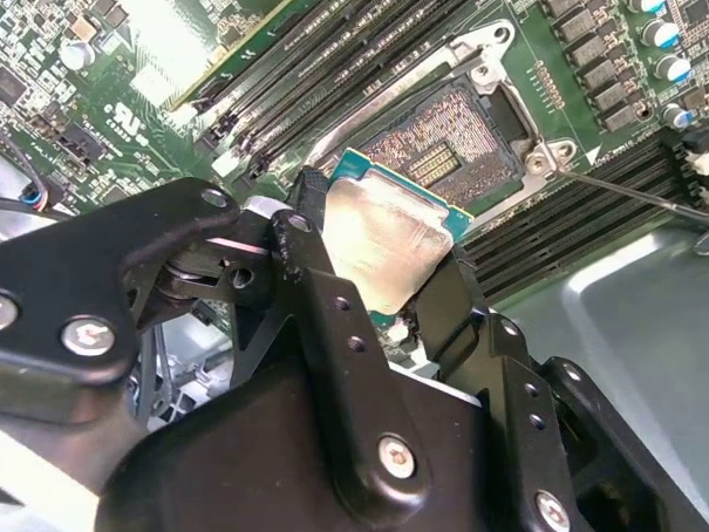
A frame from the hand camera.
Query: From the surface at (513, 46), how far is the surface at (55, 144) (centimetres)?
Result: The real-world distance between the surface at (513, 46) and the surface at (55, 144) is approximately 18.8 centimetres.
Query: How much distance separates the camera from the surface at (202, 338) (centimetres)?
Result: The surface at (202, 338) lies at roughly 27.5 centimetres from the camera.
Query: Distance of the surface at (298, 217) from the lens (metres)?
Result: The surface at (298, 217) sits 0.114 metres from the camera.
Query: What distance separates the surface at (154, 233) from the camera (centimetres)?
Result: The camera sees the surface at (154, 233) at a depth of 8.3 centimetres.
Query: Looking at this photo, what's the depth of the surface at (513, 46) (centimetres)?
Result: Looking through the camera, the surface at (513, 46) is about 16.9 centimetres away.
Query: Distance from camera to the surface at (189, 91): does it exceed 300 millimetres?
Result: No
